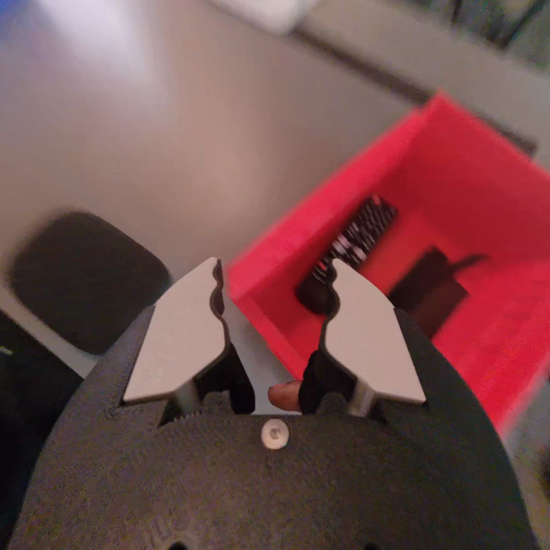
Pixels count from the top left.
Input: Not the pixel distance, the real one: how far is the spot at pixel x=469, y=349 from the spot at pixel x=471, y=318?
a) 3.4 cm
b) 10.6 cm
c) 5.0 cm
d) 7.3 cm
Output: c) 5.0 cm
Input: Please tell me the depth of the spot at pixel x=471, y=318 as seen from the camera.
a) 14.5 cm
b) 45.2 cm
c) 25.7 cm
d) 79.8 cm
Output: c) 25.7 cm
Input: camera to the spot at pixel x=97, y=307 distance pls
a) 6.6 cm
b) 13.0 cm
c) 25.7 cm
Output: c) 25.7 cm
Input: Need depth of the spot at pixel x=28, y=406 from the camera.
a) 13.9 cm
b) 28.0 cm
Output: b) 28.0 cm
Input: Which one's nearer, the spot at pixel x=253, y=345 or the spot at pixel x=198, y=52?
a) the spot at pixel x=198, y=52
b) the spot at pixel x=253, y=345
Output: b) the spot at pixel x=253, y=345
Input: The spot at pixel x=97, y=307 from the spot at pixel x=253, y=345, distance?
a) 8.3 cm
b) 17.9 cm
c) 12.2 cm
d) 26.3 cm
Output: b) 17.9 cm
Input: Q: distance between the spot at pixel x=28, y=406 and the spot at pixel x=4, y=479?
a) 4.4 cm
b) 6.8 cm
c) 2.9 cm
d) 1.9 cm
Output: b) 6.8 cm
